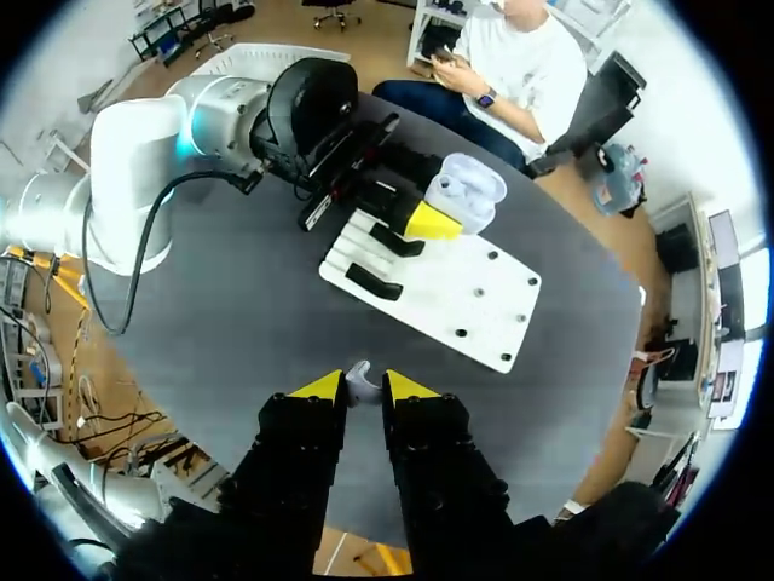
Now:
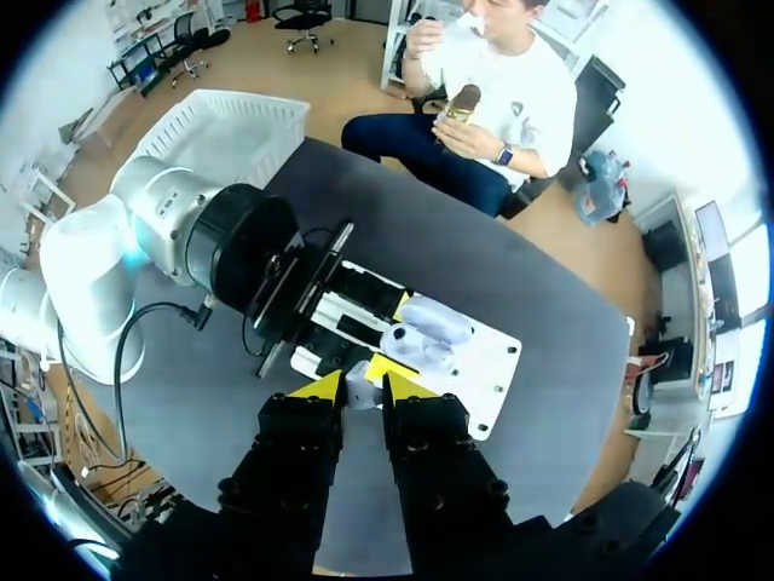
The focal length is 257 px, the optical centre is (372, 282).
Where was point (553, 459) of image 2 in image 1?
[569, 414]
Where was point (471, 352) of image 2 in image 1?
[491, 279]
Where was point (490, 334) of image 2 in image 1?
[511, 263]
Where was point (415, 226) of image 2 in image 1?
hidden
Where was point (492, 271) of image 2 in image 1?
[513, 210]
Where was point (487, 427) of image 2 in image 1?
[510, 359]
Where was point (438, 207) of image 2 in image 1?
[464, 150]
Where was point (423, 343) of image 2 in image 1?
[465, 193]
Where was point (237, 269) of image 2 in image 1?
[314, 103]
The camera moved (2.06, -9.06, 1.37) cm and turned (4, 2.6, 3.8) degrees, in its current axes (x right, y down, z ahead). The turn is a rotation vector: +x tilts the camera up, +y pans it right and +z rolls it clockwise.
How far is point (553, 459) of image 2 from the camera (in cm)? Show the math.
In image 1: (569, 414)
Lens distortion: too large to triangulate
Depth by eye: about 29.0 cm
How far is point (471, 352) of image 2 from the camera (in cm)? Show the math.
In image 1: (491, 279)
Lens distortion: too large to triangulate
Depth by eye: about 32.8 cm
